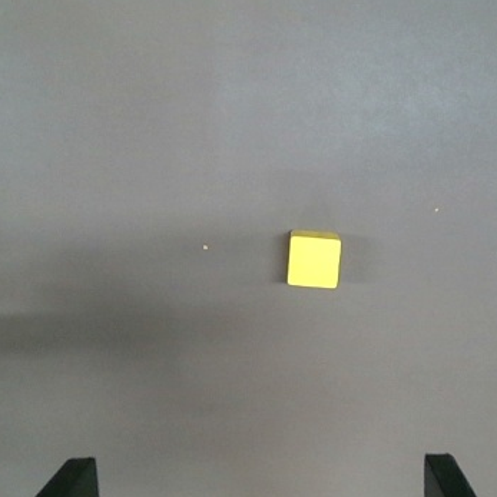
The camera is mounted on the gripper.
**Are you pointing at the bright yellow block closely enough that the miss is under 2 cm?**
No.

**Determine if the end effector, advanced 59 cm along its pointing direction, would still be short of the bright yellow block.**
No.

